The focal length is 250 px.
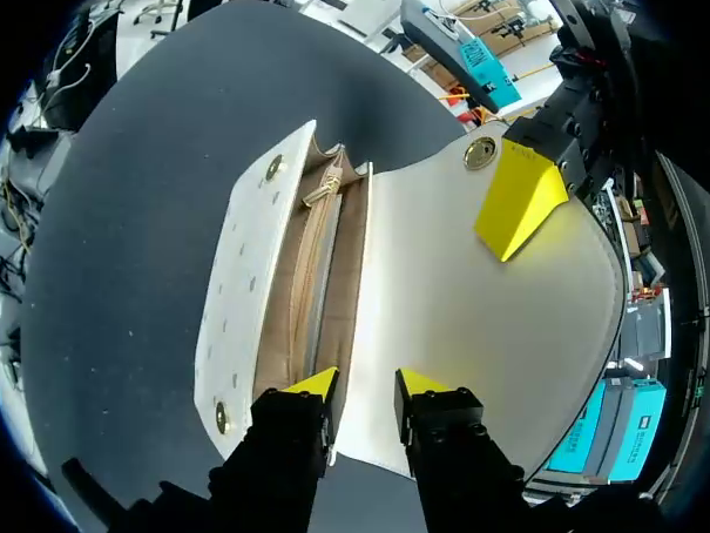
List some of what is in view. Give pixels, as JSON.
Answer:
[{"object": "gold zipper", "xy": [322, 193]}]

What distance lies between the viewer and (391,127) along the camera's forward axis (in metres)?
0.38

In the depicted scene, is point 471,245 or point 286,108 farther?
point 286,108

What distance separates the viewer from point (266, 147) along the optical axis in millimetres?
245

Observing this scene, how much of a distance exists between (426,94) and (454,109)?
0.89 metres

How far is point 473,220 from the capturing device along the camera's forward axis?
9.8 centimetres

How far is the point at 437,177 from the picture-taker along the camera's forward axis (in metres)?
0.13

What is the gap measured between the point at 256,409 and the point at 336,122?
34.7cm

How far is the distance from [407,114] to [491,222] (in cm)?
44.4

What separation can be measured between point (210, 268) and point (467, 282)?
0.670ft

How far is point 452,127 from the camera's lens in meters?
0.53

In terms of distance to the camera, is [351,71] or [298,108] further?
[351,71]

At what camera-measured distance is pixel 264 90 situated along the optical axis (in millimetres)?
250

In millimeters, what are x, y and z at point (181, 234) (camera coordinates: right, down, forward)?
(-158, -31, 185)

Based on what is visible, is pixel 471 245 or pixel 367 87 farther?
pixel 367 87

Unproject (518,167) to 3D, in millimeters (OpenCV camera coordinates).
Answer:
(55, -35, 66)

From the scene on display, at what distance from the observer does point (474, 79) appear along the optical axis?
0.86 meters

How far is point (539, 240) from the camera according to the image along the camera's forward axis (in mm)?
69
